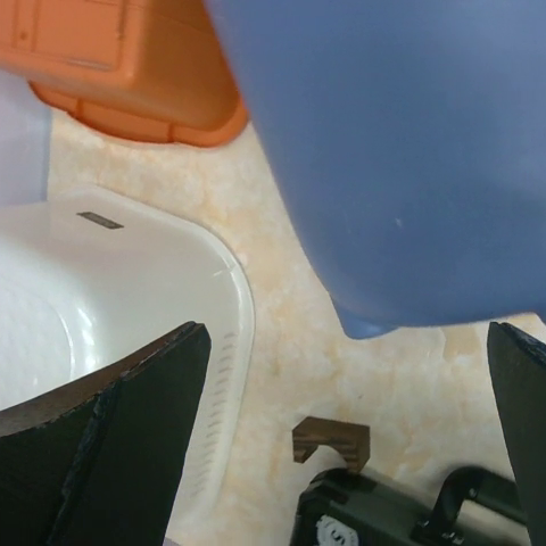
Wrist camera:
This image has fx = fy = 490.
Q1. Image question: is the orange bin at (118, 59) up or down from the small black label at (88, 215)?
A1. Up.

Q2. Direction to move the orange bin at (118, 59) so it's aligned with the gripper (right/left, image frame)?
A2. Right.

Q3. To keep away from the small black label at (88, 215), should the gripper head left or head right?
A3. Right.

